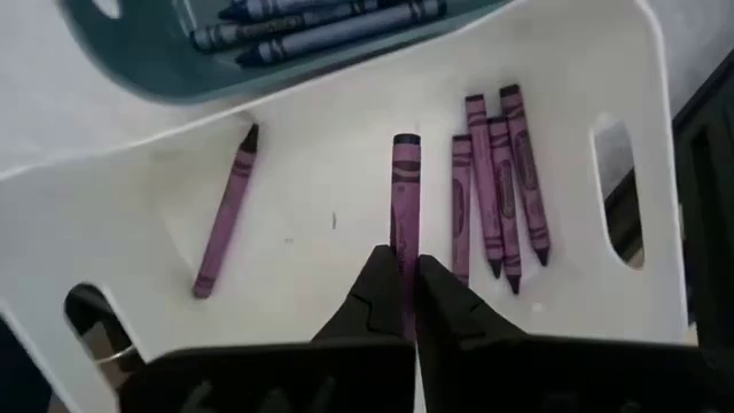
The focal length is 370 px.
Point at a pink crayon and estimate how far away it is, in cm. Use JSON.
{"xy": [498, 122], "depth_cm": 16.8}
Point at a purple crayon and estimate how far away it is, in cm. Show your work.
Position in the image: (225, 219)
Edge pixels: (200, 297), (256, 125)
Size in the image = √((256 − 200)² + (297 − 125)²) = 181 px
Physical size ≈ 9.1 cm
Depth = focal length × physical size / size in the image = 370 × 9.1 / 181 = 18.6 cm
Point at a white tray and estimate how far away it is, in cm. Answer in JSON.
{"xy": [579, 53], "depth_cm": 12.5}
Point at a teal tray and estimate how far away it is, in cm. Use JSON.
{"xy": [146, 30], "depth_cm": 14.2}
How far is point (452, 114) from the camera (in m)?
0.170
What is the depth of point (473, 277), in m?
0.191
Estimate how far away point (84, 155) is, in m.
0.168
